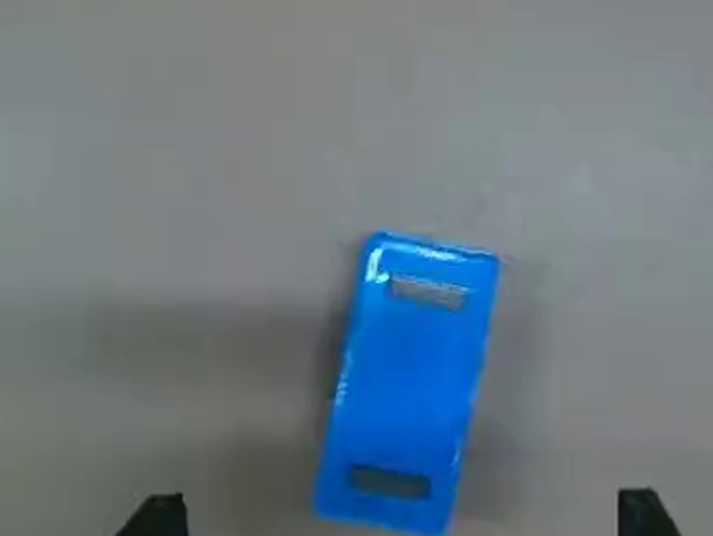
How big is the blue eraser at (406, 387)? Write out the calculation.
True span ≈ 10.7 cm
Endpoints: (379, 524), (435, 243)
Span in the image = √((435 - 379)² + (524 - 243)²) = 287 px
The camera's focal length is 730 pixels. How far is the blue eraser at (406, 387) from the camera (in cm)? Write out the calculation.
Depth = focal length · true span / span in the image = 730 · 10.7 / 287 = 27.2 cm
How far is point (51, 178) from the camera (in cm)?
30.2
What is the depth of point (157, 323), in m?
0.302
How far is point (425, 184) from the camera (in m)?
0.305
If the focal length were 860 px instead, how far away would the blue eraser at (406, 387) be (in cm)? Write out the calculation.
Depth = focal length · true span / span in the image = 860 · 10.7 / 287 = 32.1 cm
